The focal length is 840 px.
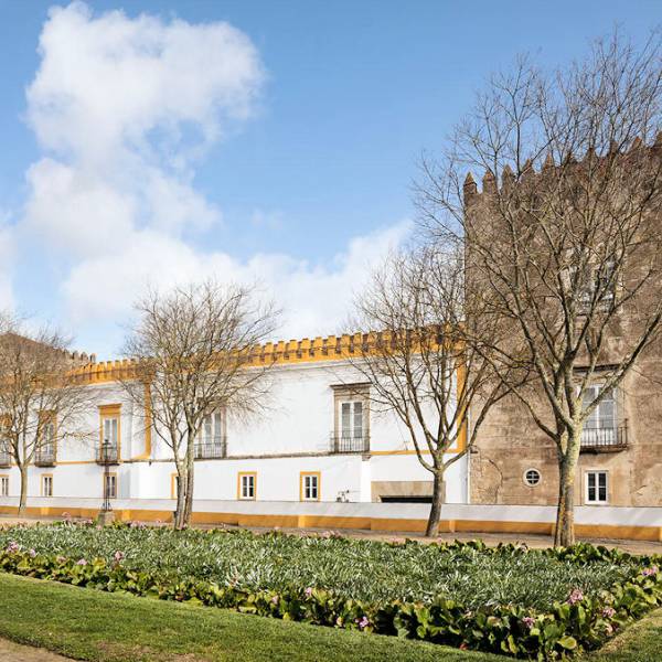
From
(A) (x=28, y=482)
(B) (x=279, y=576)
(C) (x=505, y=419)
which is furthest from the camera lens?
(A) (x=28, y=482)

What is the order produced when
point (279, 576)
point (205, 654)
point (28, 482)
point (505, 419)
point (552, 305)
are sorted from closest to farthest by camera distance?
point (205, 654) < point (279, 576) < point (552, 305) < point (505, 419) < point (28, 482)

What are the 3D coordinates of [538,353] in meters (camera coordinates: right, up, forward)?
(4.12, -0.45, 16.61)

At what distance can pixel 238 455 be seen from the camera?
112ft

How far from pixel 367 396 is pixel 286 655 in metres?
21.9

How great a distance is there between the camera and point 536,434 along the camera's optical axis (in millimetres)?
28000

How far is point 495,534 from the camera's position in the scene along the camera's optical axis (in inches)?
958

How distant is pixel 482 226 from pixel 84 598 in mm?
11240

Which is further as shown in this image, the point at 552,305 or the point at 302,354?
the point at 302,354

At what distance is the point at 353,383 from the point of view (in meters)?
31.6

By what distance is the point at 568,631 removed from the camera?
814 centimetres

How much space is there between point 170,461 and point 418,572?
25.4 meters

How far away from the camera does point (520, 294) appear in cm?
1695

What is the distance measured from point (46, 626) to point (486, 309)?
45.8ft

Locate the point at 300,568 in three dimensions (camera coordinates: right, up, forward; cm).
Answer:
(-42, -325, 1146)

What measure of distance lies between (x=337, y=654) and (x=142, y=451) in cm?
3022

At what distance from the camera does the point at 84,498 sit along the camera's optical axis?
3481 centimetres

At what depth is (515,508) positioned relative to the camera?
24.6 m

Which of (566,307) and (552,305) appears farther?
(552,305)

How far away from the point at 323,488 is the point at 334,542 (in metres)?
16.3

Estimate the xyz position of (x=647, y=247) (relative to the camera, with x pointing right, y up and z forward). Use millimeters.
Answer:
(7274, 1917, 19281)

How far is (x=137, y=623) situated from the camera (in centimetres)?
898

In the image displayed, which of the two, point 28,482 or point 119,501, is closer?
point 119,501
